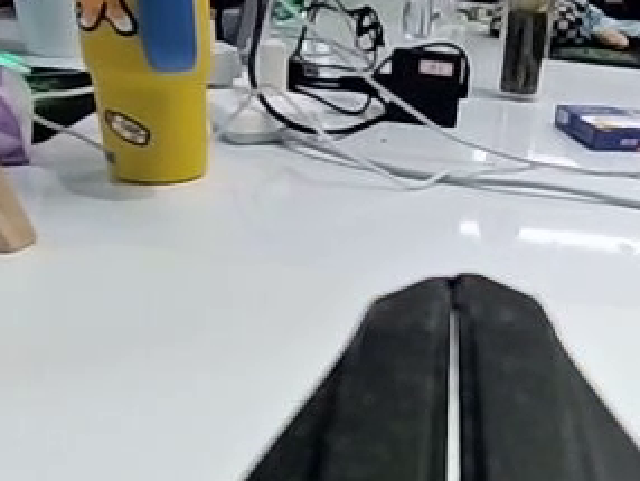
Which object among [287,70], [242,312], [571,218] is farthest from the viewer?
[287,70]

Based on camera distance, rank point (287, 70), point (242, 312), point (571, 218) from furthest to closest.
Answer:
point (287, 70)
point (571, 218)
point (242, 312)

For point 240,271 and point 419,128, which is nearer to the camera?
point 240,271

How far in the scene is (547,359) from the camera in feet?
0.229

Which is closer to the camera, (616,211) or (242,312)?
(242,312)

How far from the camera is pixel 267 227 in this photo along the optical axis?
437 mm

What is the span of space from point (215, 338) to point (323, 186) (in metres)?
0.223

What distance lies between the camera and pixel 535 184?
530 millimetres

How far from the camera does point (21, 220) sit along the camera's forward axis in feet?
1.305

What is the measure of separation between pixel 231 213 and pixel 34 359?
182 mm

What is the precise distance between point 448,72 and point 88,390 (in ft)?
1.657

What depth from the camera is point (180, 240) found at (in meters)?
0.416

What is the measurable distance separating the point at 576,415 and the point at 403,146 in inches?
22.46

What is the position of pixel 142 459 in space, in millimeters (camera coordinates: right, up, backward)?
(-60, -75, -243)

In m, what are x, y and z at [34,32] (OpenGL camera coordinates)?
(-0.331, 0.245, -0.889)

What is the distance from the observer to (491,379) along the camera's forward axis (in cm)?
6.7

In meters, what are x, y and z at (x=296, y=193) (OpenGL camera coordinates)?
(-0.015, 0.033, -0.497)

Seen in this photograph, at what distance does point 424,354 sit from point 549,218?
1.397 feet

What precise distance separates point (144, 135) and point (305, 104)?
0.218 m

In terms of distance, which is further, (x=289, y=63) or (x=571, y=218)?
(x=289, y=63)

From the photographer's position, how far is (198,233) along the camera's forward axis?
427mm

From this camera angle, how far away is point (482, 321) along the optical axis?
0.250ft

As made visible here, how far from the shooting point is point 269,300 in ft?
1.146
